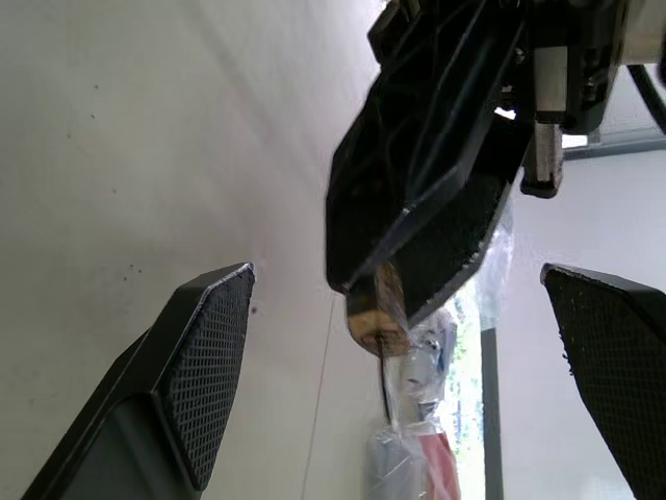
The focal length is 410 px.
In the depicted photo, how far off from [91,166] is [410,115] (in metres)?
0.100

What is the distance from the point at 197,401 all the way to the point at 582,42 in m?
0.107

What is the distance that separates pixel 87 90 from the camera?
125mm

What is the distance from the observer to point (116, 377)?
0.194 feet

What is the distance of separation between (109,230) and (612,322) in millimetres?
134

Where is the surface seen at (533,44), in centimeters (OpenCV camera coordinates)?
(4.7, -4.7, 9.4)

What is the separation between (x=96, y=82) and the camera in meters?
0.129

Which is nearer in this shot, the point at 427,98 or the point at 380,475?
the point at 427,98

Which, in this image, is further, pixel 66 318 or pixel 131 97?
pixel 131 97

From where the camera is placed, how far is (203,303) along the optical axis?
0.237 feet

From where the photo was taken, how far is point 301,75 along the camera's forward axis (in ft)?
0.921

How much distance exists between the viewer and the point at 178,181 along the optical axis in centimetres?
16.0

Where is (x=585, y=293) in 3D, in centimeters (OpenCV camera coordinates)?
(5.3, 0.9, 8.3)

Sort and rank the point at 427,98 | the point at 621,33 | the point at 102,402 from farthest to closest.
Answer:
1. the point at 621,33
2. the point at 427,98
3. the point at 102,402

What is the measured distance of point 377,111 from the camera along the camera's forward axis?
3.24 inches

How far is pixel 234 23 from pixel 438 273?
0.175m

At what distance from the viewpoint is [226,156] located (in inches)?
7.57

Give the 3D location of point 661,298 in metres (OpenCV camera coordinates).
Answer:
(0.059, 0.009, 0.071)

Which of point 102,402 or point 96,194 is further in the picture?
point 96,194

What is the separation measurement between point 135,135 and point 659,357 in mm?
153

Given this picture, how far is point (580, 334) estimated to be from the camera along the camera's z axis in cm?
8.5

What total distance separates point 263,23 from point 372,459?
326 millimetres

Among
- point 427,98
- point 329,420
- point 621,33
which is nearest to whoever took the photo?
point 427,98
